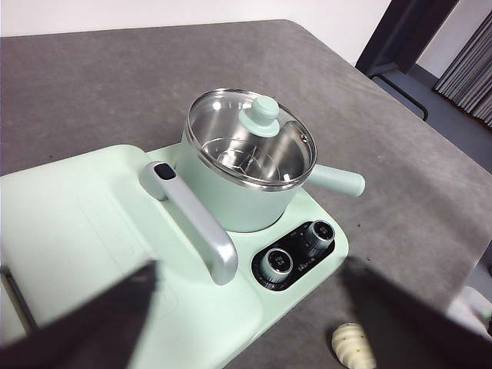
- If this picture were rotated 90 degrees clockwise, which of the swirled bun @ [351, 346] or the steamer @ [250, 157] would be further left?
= the swirled bun
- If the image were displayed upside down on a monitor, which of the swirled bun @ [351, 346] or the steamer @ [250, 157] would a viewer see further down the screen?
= the steamer
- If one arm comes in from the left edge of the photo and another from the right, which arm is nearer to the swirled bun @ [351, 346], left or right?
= right
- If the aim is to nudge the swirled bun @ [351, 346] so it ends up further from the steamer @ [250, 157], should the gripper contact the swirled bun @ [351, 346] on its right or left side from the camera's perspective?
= left
